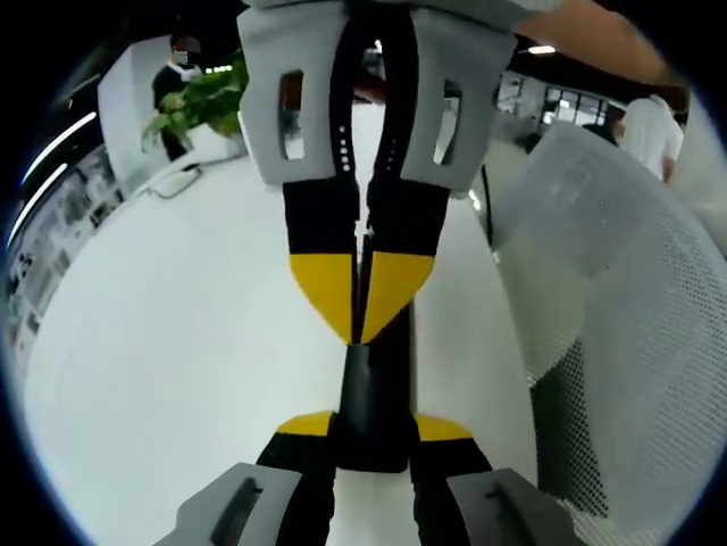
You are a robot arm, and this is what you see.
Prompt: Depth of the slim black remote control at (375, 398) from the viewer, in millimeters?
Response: 120 millimeters.

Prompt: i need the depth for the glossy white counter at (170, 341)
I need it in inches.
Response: 5.9 inches.

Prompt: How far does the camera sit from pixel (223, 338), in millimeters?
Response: 155 millimeters.

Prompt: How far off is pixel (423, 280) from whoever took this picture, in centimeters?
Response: 8.4 centimeters.

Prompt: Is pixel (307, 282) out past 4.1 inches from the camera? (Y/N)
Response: N.

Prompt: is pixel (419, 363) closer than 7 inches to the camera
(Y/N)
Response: Y.

